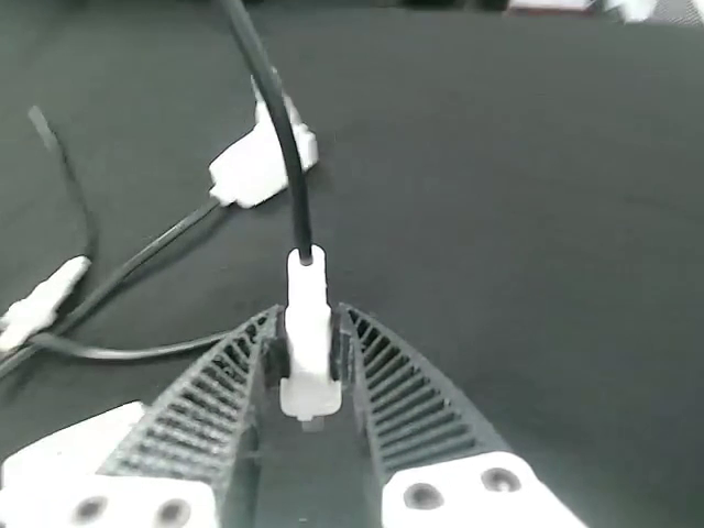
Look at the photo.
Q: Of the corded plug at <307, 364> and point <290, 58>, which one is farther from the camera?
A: Point <290, 58> is further.
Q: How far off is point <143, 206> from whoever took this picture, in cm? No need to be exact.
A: 27 cm, roughly.
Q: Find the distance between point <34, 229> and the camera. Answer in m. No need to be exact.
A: That's 0.26 m.
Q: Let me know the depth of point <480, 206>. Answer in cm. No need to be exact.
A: Roughly 25 cm from the viewpoint.
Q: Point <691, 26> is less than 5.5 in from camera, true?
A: no
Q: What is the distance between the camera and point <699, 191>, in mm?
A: Maybe 248 mm.
